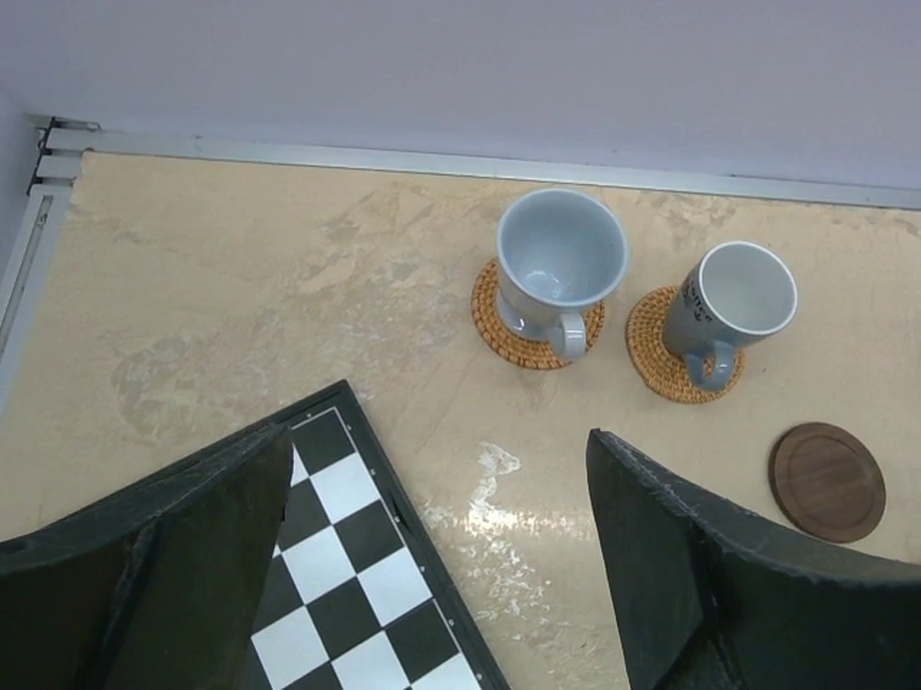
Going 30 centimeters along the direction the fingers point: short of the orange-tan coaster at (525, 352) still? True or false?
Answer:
False
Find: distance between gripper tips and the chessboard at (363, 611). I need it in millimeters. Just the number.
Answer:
252
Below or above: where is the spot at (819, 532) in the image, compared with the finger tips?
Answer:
Below
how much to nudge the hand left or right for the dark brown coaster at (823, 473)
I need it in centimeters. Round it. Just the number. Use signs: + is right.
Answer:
28
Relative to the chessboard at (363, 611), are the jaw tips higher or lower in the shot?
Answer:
Higher
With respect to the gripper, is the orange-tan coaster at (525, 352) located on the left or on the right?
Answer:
right
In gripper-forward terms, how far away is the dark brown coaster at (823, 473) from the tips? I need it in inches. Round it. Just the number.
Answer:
5
